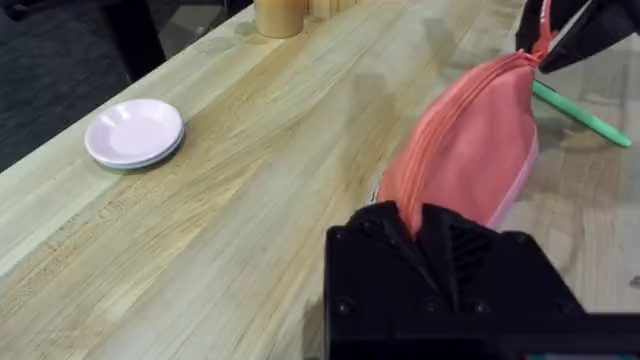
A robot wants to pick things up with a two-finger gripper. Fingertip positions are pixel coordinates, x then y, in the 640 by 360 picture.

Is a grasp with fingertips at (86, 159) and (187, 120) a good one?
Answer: Yes

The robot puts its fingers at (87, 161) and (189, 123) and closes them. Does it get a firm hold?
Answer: Yes

